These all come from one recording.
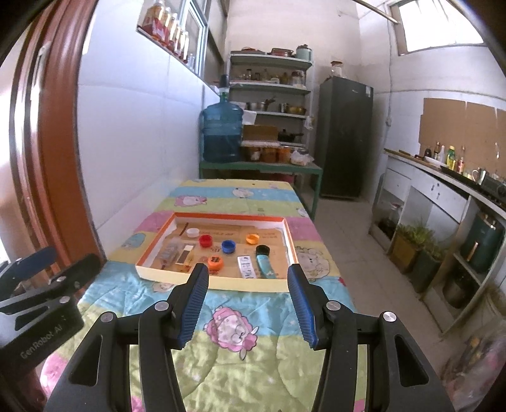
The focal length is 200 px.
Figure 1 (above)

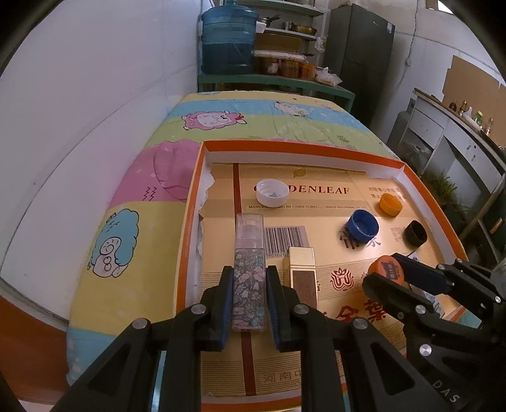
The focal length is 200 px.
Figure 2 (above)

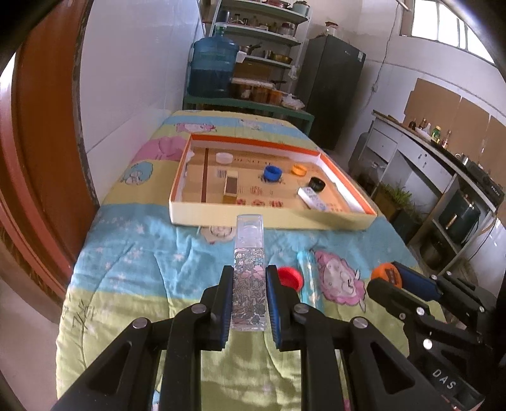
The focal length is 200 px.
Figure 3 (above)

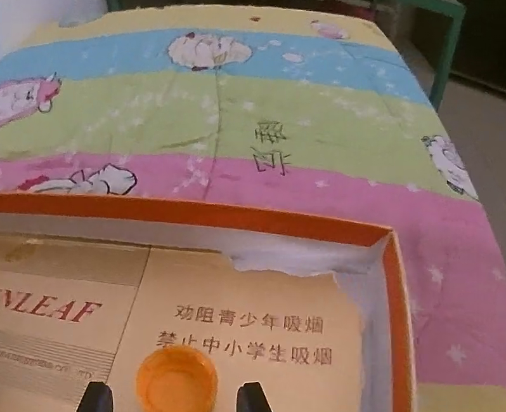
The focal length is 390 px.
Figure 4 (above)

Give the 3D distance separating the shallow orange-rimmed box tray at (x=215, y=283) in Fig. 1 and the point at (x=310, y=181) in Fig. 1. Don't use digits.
Two hundred forty-seven centimetres.
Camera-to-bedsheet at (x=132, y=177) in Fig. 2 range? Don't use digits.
Twenty centimetres.
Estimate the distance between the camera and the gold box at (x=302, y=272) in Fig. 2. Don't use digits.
Twelve centimetres.
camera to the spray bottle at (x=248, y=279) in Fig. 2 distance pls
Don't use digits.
Eleven centimetres.
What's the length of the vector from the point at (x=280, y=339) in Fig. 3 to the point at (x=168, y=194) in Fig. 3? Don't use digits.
Twenty-four centimetres.
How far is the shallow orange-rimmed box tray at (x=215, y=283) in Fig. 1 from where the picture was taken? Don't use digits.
Thirty-one centimetres.
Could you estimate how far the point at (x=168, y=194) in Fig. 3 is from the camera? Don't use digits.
Twenty-five centimetres.
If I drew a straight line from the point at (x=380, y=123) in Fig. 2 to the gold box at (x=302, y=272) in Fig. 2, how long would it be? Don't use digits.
Two hundred forty-three centimetres.
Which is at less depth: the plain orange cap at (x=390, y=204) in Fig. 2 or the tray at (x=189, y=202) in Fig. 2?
The tray.
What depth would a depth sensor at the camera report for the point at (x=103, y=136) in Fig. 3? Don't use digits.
Nineteen centimetres.
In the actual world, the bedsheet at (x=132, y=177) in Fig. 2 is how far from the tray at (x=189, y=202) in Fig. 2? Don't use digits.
Thirteen centimetres.
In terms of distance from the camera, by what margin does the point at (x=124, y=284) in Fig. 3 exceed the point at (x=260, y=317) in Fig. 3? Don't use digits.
Five centimetres.
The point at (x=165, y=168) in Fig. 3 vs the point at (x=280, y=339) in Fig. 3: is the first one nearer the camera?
No.
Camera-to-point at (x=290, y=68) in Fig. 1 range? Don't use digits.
One hundred ninety-six centimetres.
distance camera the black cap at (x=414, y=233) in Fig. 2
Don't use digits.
Sixteen centimetres.
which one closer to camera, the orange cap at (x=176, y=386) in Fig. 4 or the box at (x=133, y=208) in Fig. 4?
The orange cap.
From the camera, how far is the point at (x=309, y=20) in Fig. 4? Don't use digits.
Forty-eight centimetres.
